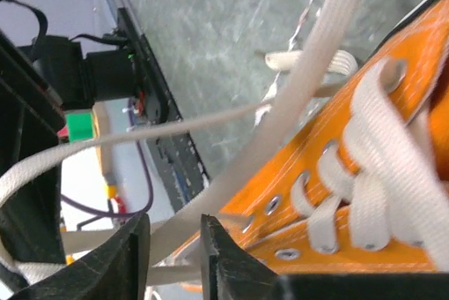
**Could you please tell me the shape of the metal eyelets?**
Round, like small rings

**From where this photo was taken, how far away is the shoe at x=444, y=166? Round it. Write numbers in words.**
four inches

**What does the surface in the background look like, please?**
A mottled grey surface

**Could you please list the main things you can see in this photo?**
An orange shoe with pale laces, black gripper fingers, some black equipment and dark cables are in view.

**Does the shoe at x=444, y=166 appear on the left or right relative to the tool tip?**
right

